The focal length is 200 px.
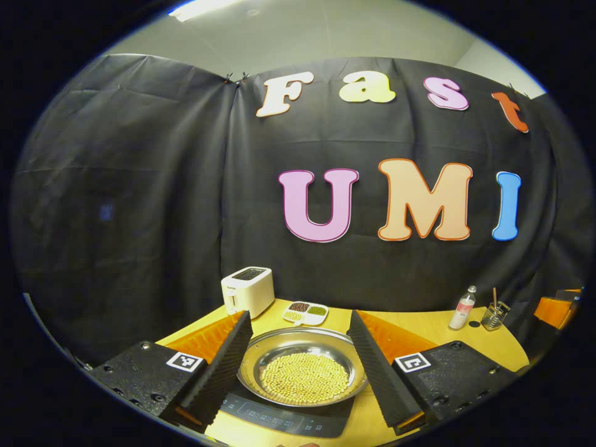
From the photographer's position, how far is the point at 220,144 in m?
0.82

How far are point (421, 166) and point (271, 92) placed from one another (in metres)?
0.71

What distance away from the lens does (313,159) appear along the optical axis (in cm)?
66.2

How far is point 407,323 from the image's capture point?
518mm

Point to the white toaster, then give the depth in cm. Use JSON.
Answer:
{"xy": [248, 290], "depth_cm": 56.5}

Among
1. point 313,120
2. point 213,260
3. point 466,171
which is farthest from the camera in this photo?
point 213,260

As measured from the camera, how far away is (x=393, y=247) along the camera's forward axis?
588 millimetres

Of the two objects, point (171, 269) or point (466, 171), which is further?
point (171, 269)

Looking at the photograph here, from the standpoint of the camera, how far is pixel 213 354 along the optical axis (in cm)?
7.5

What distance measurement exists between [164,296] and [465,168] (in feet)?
4.09

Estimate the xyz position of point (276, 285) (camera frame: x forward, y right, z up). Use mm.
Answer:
(750, -86, -278)

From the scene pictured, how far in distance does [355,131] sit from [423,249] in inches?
19.97

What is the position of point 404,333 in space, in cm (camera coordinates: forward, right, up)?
(9.4, 6.7, -7.9)

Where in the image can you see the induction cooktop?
(282, 418)

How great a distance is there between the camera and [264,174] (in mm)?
752

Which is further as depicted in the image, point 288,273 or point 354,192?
point 288,273

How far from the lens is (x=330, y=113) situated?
62.0cm

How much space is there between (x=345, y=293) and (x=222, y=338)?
63.4cm

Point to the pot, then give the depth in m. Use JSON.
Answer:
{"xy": [302, 369], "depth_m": 0.317}

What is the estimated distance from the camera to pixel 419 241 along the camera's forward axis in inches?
21.81
